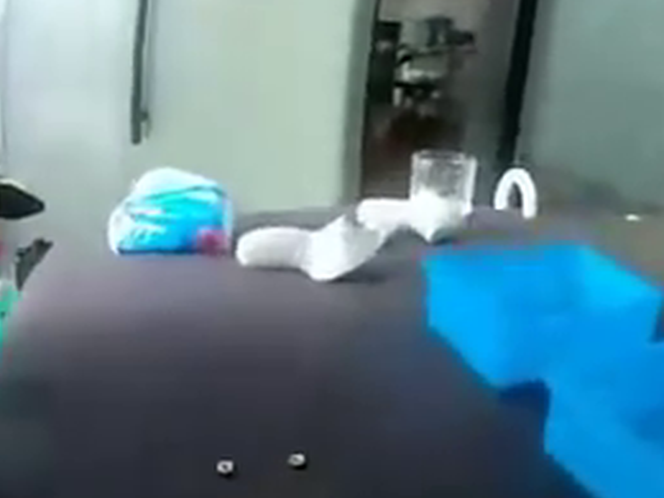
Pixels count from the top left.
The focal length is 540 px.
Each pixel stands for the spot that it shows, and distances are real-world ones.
Operator: Measure how far pixel (241,174) and pixel (399,478) are from each other.
Robot: Around 1583 millimetres.
Operator: Given 4000 millimetres, is pixel (241,174) nearer the camera than that?
Robot: Yes.
Operator: How far does pixel (103,302) lie from the point of view of this shot?
Robot: Around 457 millimetres.
